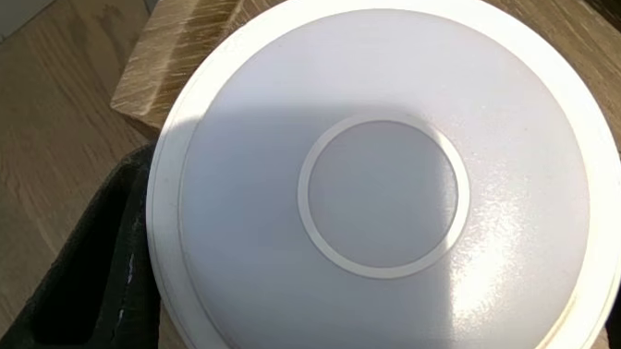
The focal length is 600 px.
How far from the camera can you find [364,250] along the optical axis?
8.2 cm

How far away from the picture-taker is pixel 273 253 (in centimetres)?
8.4

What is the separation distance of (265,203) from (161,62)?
0.084 m

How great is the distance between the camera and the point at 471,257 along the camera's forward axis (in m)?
0.081

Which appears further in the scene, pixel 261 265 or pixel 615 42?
pixel 615 42

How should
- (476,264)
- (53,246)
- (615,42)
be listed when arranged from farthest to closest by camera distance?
(53,246)
(615,42)
(476,264)

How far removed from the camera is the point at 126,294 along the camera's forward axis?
0.080 m

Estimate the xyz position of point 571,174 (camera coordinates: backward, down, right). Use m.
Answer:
(-0.084, 0.000, 0.037)

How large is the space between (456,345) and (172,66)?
107mm

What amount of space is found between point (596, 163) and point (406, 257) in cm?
3.1

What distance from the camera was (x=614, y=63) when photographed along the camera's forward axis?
15.1cm

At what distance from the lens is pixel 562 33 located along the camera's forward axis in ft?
0.506

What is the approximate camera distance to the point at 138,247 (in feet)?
0.285

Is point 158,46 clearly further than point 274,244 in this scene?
Yes

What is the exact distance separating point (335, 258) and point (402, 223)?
1.0 cm

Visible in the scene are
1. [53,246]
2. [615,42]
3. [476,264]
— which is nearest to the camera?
[476,264]

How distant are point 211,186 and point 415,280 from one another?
3.2 centimetres

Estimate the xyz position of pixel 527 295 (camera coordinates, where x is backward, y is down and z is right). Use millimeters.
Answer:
(-81, 17, 29)

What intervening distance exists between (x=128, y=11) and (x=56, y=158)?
0.215 metres

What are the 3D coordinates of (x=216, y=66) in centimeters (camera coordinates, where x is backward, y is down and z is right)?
(-9.3, -1.7, -1.5)

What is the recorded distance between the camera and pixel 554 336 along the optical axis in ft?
0.266

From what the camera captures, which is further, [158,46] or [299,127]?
[158,46]

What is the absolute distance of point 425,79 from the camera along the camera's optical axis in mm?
88
